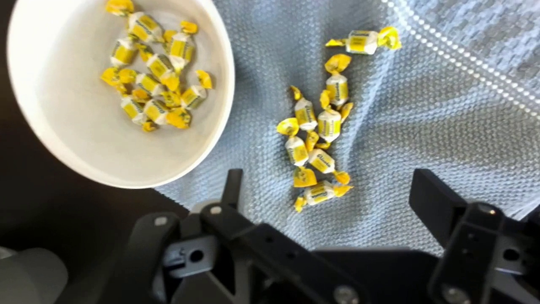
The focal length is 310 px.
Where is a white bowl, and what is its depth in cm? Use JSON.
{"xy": [64, 34], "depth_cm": 23.6}
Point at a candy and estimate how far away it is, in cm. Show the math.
Pixel: (363, 42)
Endpoints: (327, 46), (398, 38)
Size in pixels = √((398 − 327)² + (46 − 38)²) = 71 px
Actual size ≈ 5.4 cm
Distance from the camera = focal length × actual size ÷ size in pixels = 310 × 5.4 ÷ 71 = 23.6 cm
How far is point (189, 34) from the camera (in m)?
0.25
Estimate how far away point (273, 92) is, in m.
0.26
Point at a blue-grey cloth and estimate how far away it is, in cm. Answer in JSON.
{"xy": [445, 94], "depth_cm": 24.7}
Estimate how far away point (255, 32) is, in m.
0.25
